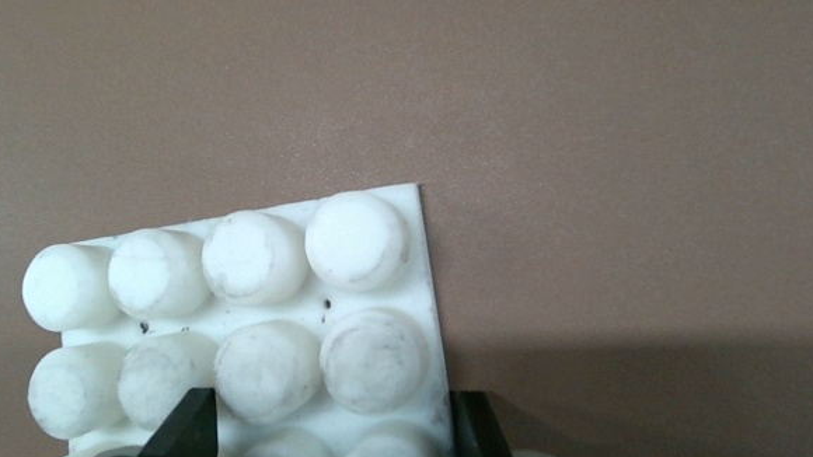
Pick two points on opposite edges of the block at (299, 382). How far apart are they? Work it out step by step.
Actual span ≈ 12.3 cm
Endpoints: (37, 419), (443, 362)
Span in pixels = √((443 − 37)² + (419 − 362)²) = 410 px
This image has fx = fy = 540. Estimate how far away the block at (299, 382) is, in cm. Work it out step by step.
Distance = focal length × actual span ÷ span in pixels = 540 × 12.3 ÷ 410 = 16.2 cm
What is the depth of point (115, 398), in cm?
16.5
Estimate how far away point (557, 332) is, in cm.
15.4
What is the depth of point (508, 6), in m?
0.166
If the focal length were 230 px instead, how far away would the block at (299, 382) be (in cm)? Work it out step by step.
Distance = focal length × actual span ÷ span in pixels = 230 × 12.3 ÷ 410 = 6.9 cm
